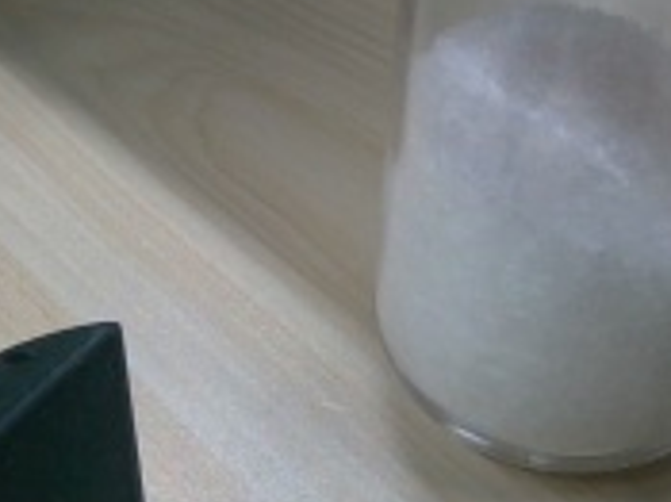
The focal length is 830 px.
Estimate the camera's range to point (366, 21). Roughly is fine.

224 millimeters

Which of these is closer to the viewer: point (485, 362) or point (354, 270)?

point (485, 362)

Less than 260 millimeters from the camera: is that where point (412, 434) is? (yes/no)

yes

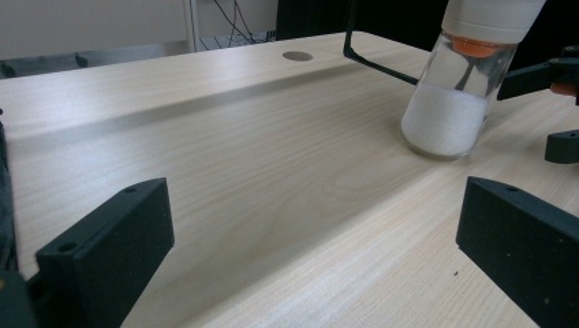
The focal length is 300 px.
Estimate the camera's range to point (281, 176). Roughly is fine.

272 millimeters

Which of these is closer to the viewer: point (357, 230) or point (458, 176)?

point (357, 230)

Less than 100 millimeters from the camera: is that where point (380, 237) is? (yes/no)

no

